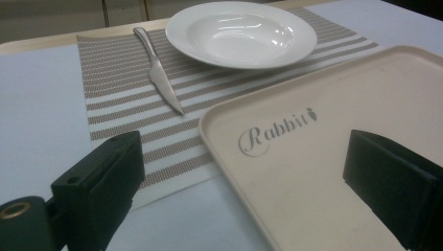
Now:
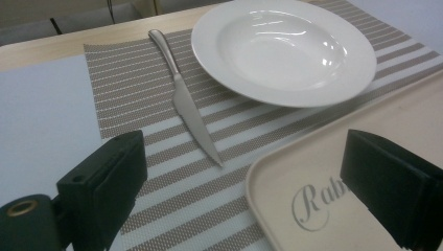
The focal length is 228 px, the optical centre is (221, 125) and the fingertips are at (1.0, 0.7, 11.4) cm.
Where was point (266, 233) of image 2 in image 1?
[217, 161]
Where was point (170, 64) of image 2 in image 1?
[149, 49]
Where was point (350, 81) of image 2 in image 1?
[293, 53]
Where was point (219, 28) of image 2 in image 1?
[190, 22]
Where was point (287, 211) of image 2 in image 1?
[234, 144]
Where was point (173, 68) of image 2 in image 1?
[151, 52]
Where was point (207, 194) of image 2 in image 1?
[169, 133]
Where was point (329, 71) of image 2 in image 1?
[280, 49]
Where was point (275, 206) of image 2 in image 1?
[224, 141]
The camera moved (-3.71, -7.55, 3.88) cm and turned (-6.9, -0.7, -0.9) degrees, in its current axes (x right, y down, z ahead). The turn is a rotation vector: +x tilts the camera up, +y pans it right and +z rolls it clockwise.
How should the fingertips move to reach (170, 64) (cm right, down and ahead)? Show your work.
In image 1: (149, 49)
Lens distortion: small
Corrected for the turn = (149, 49) rotated by (6.9, 0.7, 0.9) degrees = (150, 16)
Parallax in y = 16 − 64 = -48 px
Pixels from centre = 16 − 125 = -109 px
Depth = (focal length × move down − pixels from centre × move ahead) / parallax = (228 × (-7.55) − (-109) × 3.88) / (-48) = (-1721.4 − (-422.92)) / (-48) = -1298.48 / (-48) = 27.1 cm
Right of the camera = (x − centre x) × depth / focal length = (170 − 221) × 27.1 / 228 = -6.1 cm
Down from the camera = (y − centre y) × depth / focal length = (64 − 125) × 27.1 / 228 = -7.3 cm
From the fingertips = (right, down, depth) − fingertips = (-6.1, -7.3, 27.1) − (1.0, 0.7, 11.4) = (-7.1, -8.0, 15.7) cm
If I closed now, would that point be between the fingertips? no
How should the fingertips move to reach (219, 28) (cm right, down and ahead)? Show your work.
In image 1: (190, 22)
Lens distortion: small
Corrected for the turn = (190, 22) rotated by (6.9, 0.7, 0.9) degrees = (193, -13)
Parallax in y = -13 − 28 = -41 px
Pixels from centre = -13 − 125 = -138 px
Depth = (focal length × move down − pixels from centre × move ahead) / parallax = (228 × (-7.55) − (-138) × 3.88) / (-41) = (-1721.4 − (-535.44)) / (-41) = -1185.96 / (-41) = 28.9 cm
Right of the camera = (x − centre x) × depth / focal length = (219 − 221) × 28.9 / 228 = -0.3 cm
Down from the camera = (y − centre y) × depth / focal length = (28 − 125) × 28.9 / 228 = -12.3 cm
From the fingertips = (right, down, depth) − fingertips = (-0.3, -12.3, 28.9) − (1.0, 0.7, 11.4) = (-1.3, -13.0, 17.5) cm
If I closed now, would that point be between the fingertips? no
